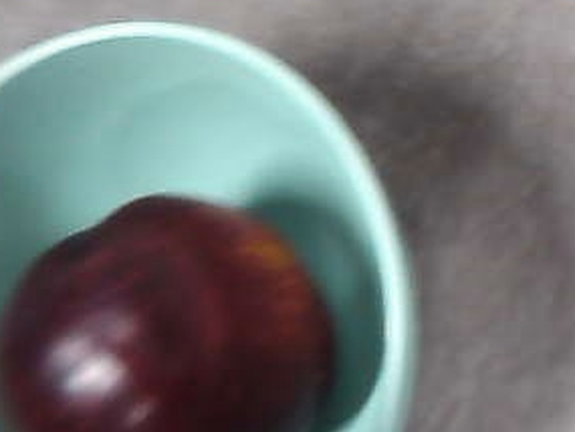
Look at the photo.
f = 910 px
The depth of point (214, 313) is 169 mm.
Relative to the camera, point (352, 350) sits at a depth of 203 mm.
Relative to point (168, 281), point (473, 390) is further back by 26 mm.
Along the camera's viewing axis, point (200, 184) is 215 mm out.
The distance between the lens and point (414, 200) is 209 mm.
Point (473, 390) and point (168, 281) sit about 72 mm from each other.
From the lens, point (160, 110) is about 198 mm away.
